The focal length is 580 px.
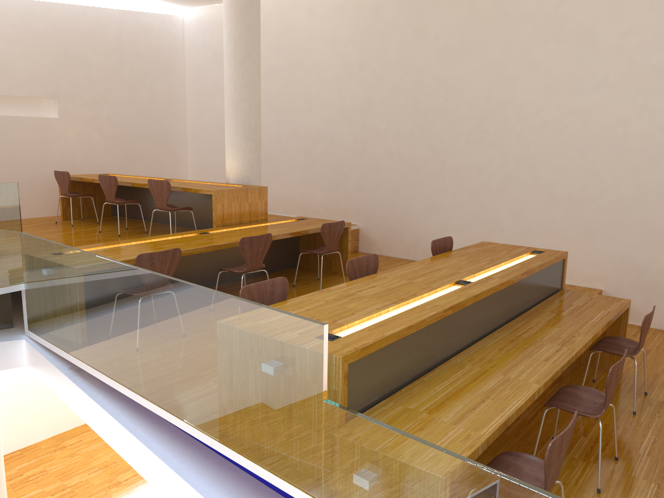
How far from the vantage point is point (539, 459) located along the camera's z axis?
2593 millimetres

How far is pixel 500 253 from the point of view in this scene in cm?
471

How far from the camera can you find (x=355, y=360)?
2.47 metres

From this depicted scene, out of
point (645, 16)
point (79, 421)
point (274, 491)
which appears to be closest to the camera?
point (274, 491)

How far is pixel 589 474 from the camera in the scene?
319cm

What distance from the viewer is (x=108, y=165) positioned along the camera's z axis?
8.82 m

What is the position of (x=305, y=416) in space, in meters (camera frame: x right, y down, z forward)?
(-0.11, 0.70, 2.41)

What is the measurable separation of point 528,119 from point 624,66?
104 cm

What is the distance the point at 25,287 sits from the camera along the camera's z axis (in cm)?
441

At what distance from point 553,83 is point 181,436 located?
16.7 feet

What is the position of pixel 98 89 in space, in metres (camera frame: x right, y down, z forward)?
(-3.46, -2.37, 8.54)

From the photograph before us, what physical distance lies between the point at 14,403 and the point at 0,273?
15.8 ft

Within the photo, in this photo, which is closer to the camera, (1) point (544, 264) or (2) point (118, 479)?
(1) point (544, 264)

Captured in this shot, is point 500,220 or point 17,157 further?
point 17,157

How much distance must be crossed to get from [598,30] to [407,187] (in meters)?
2.72

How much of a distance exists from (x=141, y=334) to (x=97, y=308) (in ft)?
1.72

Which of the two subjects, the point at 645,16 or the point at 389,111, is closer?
the point at 645,16

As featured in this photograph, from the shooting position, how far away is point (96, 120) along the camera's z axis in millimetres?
8577

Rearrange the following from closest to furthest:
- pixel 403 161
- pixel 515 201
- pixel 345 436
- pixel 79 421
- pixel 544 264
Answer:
pixel 345 436, pixel 544 264, pixel 515 201, pixel 403 161, pixel 79 421

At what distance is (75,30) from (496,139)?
6.03 meters

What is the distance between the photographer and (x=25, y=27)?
25.0ft

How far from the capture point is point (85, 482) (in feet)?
24.6

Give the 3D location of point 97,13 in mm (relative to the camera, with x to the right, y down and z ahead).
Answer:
(-3416, -3435, 8380)
